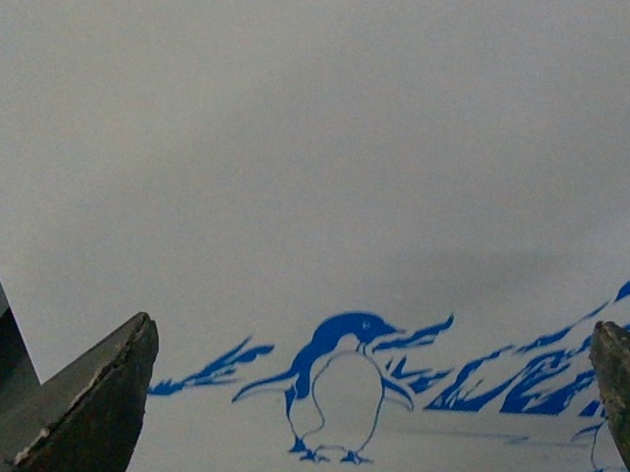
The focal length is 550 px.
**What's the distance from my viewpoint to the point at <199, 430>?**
Estimated at 13.3 inches.

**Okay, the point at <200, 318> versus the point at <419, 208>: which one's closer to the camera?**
I'd say the point at <419, 208>.

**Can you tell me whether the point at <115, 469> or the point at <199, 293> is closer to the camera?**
Going with the point at <115, 469>.

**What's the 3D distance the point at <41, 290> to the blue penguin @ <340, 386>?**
About 6.6 inches, straight-line.

